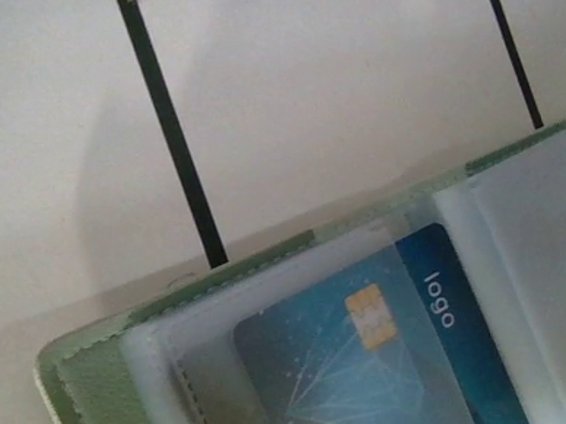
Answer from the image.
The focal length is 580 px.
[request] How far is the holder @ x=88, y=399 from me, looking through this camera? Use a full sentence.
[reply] The z-distance from the camera to the holder @ x=88, y=399 is 9.1 cm.
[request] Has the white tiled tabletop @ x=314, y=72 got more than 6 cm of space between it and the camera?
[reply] yes
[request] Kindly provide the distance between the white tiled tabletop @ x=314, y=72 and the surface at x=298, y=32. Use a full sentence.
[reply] The vector from the white tiled tabletop @ x=314, y=72 to the surface at x=298, y=32 has a length of 0.9 cm.
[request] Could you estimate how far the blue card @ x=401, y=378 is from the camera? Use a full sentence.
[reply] The distance from the camera to the blue card @ x=401, y=378 comes out to 10.9 cm.
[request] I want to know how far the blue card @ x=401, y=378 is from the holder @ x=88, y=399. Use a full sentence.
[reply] The blue card @ x=401, y=378 and the holder @ x=88, y=399 are 5.8 cm apart.
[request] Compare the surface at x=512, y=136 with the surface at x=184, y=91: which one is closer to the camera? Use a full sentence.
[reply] The nearer to the camera, of the surface at x=512, y=136 and the surface at x=184, y=91, is the surface at x=184, y=91.
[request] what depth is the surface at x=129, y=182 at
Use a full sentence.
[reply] Looking through the camera, the surface at x=129, y=182 is about 10.8 cm away.
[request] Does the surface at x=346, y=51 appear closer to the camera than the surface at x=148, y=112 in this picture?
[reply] no
